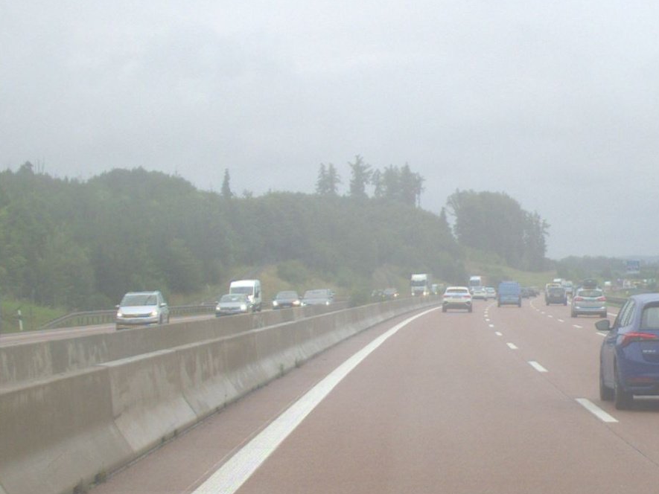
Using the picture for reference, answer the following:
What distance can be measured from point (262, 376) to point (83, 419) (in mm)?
16056

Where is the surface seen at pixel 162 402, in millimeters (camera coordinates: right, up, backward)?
(-1564, -1450, -23956)

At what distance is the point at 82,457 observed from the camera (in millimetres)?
18410

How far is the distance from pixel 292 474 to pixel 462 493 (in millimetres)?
2296

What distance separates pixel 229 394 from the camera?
29884 mm

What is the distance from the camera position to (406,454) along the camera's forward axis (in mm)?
23064

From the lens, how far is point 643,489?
63.0 ft

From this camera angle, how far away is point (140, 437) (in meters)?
21.4

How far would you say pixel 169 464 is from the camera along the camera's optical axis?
21.5 m

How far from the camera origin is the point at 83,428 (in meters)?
18.8

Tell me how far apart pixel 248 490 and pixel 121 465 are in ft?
4.14

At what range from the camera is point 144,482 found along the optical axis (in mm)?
19545

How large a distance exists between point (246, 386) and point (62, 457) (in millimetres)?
14583

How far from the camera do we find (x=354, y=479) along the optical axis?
65.2 feet

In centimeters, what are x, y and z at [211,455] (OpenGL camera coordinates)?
(-105, -185, -2274)

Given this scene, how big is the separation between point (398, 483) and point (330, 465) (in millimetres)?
1979

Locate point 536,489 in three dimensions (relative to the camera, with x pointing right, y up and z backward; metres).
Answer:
(1.56, -1.82, -19.22)
